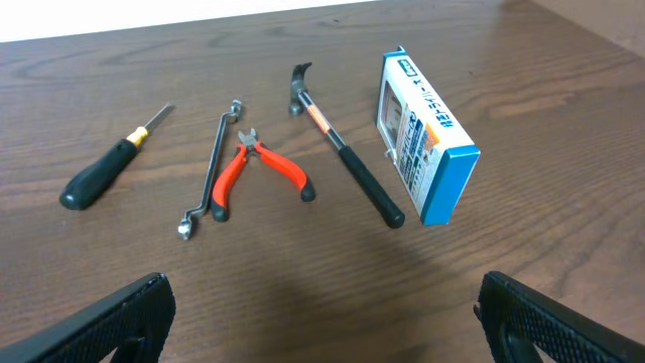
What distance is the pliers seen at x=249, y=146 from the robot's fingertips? 22.7 cm.
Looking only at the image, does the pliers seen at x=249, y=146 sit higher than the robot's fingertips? Yep.
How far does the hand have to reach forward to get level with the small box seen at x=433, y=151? 13.5 cm.
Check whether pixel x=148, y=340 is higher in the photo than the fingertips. Nope.
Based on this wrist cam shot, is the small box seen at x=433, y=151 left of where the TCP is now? Nope.
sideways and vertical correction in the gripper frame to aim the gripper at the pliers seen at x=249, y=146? Left: 6.6 cm, down: 2.6 cm.
